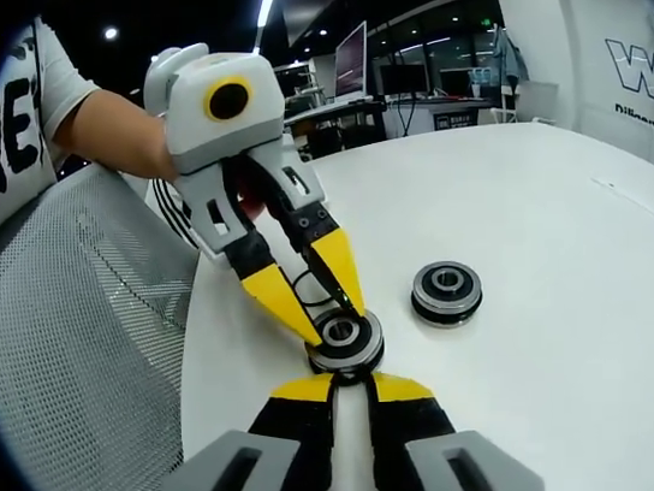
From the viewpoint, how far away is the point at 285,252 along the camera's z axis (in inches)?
9.64

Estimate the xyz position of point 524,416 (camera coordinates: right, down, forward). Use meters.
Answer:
(0.088, 0.078, 0.068)

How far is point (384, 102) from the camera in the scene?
2.320 ft

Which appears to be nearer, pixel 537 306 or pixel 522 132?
pixel 537 306

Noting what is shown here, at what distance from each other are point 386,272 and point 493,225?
0.116m

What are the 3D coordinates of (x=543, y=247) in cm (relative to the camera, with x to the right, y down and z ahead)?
(17.9, 0.0, 15.4)

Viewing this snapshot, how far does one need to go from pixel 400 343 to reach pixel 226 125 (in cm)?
15.7

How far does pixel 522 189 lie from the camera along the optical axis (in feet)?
0.802

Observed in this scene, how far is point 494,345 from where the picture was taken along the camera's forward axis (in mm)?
107

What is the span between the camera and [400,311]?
14.9cm

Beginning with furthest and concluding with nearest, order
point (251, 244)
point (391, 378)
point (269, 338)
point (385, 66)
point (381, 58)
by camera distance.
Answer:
point (381, 58), point (385, 66), point (269, 338), point (251, 244), point (391, 378)

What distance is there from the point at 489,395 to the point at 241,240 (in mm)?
147

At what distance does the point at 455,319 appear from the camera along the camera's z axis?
12.2 cm

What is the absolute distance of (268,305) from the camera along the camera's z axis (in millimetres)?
116

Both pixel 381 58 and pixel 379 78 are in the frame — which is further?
pixel 381 58

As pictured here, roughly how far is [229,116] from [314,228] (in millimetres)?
81

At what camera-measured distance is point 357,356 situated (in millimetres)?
111

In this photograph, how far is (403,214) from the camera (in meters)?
0.251

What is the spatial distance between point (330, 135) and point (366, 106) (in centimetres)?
282.8

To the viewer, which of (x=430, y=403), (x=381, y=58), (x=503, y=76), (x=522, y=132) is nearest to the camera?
(x=430, y=403)

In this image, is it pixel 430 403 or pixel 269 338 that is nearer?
pixel 430 403

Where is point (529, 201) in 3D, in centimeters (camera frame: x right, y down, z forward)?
(22.8, -5.3, 21.8)

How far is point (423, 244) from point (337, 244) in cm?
10.0
